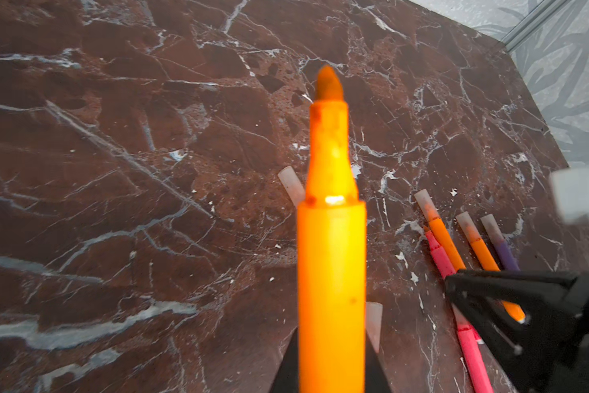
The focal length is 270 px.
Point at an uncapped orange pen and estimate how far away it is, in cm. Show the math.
Location: (331, 249)
Opposite edges: (297, 248), (366, 248)
Size in the image = 366 - 297 = 69 px
Actual size ≈ 1.5 cm
Distance from the camera = focal length × actual size / size in the image = 270 × 1.5 / 69 = 5.9 cm
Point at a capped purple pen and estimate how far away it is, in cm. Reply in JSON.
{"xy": [501, 247], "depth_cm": 35.4}
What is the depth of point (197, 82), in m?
0.26
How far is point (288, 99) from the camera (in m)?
0.30
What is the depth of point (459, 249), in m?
0.33
